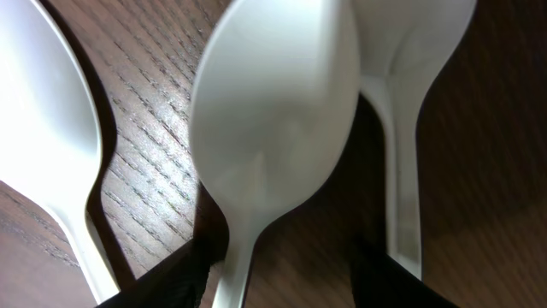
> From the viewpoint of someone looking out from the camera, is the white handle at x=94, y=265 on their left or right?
left
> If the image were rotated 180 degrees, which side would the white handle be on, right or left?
right
